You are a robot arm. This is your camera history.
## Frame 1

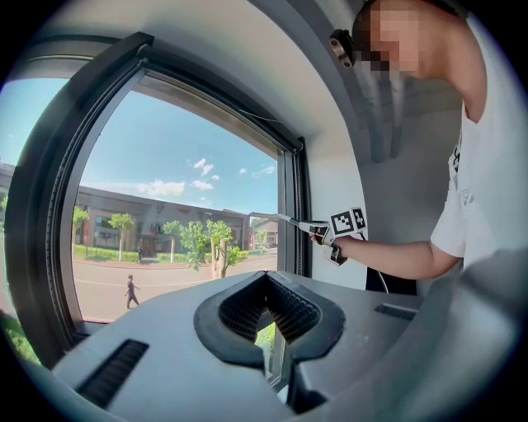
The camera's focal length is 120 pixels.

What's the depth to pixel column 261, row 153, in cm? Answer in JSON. {"value_cm": 58.6}
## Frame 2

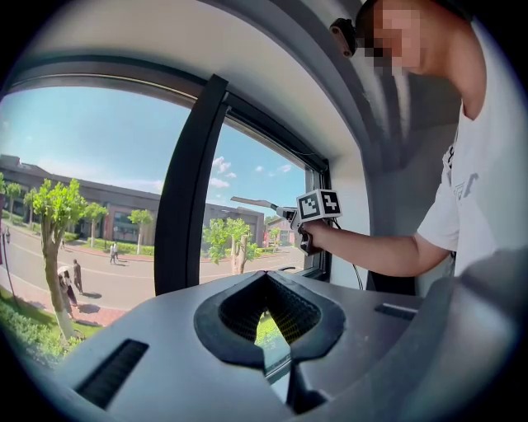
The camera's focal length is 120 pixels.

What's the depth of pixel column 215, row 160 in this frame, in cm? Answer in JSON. {"value_cm": 44.9}
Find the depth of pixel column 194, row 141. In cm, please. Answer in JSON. {"value_cm": 31.4}
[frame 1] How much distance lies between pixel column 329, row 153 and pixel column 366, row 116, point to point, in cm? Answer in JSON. {"value_cm": 59.1}
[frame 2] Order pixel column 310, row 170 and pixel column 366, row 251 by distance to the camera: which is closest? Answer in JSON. {"value": "pixel column 366, row 251"}
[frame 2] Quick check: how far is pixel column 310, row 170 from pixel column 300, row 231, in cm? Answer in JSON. {"value_cm": 77.7}
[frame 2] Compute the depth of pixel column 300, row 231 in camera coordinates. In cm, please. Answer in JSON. {"value_cm": 31.1}
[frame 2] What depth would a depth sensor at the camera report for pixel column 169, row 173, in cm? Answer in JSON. {"value_cm": 26.9}
